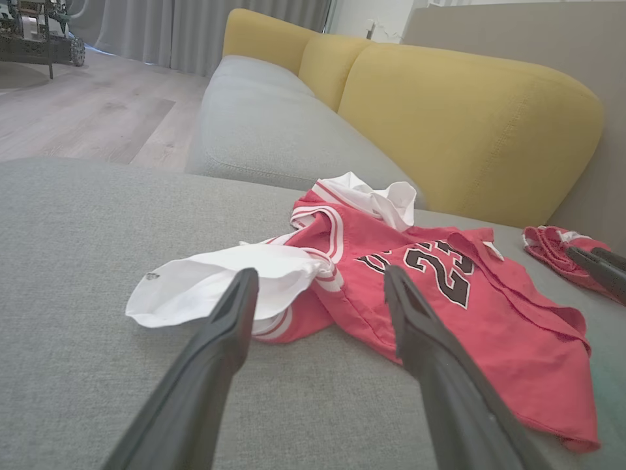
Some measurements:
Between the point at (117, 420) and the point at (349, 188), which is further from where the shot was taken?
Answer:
the point at (349, 188)
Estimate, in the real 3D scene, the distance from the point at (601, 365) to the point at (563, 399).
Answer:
~4.9 inches
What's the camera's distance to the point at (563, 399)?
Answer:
~9.3 inches
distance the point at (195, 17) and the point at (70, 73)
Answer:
~51.5 inches
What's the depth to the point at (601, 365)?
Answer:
~12.2 inches
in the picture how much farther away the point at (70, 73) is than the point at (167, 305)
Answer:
~66.1 inches
